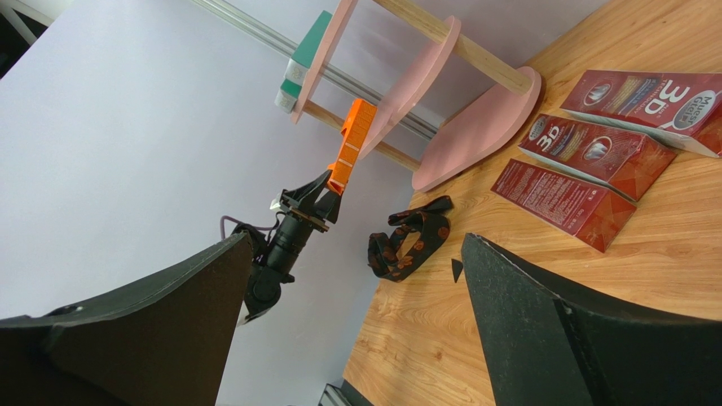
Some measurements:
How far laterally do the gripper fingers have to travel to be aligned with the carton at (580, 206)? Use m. Right 0.227m
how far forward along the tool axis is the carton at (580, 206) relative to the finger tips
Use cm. 14.8cm
